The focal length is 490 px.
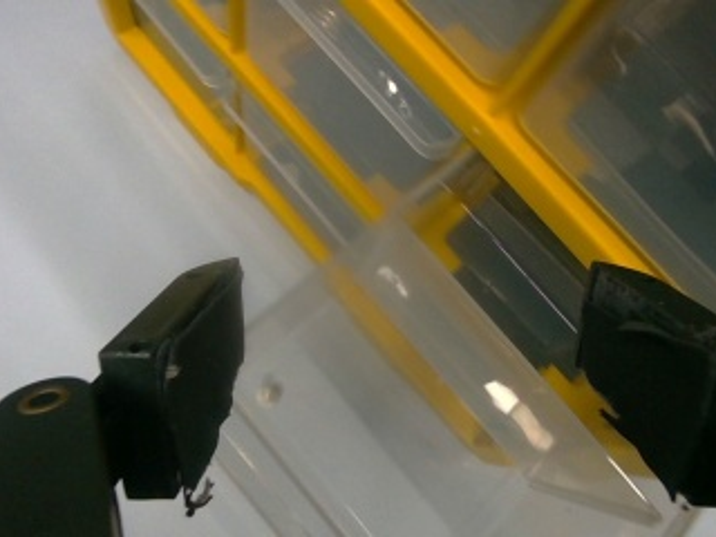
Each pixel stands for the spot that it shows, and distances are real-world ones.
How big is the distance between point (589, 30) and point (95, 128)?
332mm

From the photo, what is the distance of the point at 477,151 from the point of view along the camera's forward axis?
146 mm

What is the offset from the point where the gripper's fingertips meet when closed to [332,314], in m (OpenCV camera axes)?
(-0.027, 0.025, 0.220)

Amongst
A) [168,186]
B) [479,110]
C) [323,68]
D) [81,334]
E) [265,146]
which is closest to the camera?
[479,110]

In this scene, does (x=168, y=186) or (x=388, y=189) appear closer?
(x=388, y=189)

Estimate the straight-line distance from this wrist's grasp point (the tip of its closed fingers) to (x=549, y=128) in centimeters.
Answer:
6.4

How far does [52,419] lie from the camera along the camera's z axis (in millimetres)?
61

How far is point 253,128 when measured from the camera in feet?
0.83

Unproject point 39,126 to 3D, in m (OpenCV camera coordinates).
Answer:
(-0.218, -0.097, 0.331)

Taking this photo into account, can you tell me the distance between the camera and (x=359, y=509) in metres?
0.30

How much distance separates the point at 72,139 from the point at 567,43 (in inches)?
13.05

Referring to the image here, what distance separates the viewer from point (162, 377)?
67 millimetres

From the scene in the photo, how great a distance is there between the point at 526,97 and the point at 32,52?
369 mm

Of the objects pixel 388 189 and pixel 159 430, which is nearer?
pixel 159 430

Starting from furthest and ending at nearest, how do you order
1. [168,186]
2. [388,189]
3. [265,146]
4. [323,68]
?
[168,186]
[265,146]
[388,189]
[323,68]

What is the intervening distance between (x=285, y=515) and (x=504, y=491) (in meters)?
0.14

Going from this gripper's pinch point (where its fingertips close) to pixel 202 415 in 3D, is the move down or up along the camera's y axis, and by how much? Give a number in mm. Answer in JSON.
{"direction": "down", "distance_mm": 17}

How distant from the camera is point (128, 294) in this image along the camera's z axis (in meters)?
0.31

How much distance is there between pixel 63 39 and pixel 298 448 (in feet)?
1.10

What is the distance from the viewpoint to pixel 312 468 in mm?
302

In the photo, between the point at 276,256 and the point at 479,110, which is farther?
the point at 276,256

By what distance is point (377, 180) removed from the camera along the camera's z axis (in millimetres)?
220

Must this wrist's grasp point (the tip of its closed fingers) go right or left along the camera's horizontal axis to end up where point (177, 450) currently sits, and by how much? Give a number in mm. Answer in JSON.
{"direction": "left", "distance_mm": 36}

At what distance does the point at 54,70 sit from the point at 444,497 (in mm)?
398

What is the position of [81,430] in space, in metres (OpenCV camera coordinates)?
(-0.033, 0.020, 0.059)

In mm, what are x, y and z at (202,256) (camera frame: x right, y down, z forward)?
(-104, -8, 327)

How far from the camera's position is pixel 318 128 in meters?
0.23
